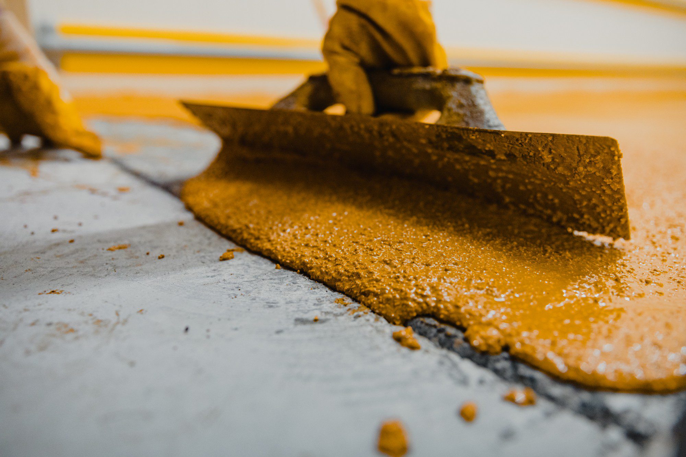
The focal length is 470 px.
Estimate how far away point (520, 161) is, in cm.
32.8
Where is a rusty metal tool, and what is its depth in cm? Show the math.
Pixel: (441, 147)
Edge pixels: (184, 103), (623, 185)
Span in pixels = √((623 − 184)² + (185 − 103)²) = 447 px
Real span ≈ 35.6 cm
Distance = focal length × real span ÷ span in pixels = 470 × 35.6 ÷ 447 = 37.4 cm
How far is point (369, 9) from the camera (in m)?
0.41
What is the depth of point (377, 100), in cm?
44.7
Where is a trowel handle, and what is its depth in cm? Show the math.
Pixel: (410, 96)
Edge pixels: (276, 102), (488, 100)
Span in pixels = √((488 − 276)² + (102 − 100)²) = 212 px
Real span ≈ 18.2 cm
Distance = focal length × real span ÷ span in pixels = 470 × 18.2 ÷ 212 = 40.3 cm
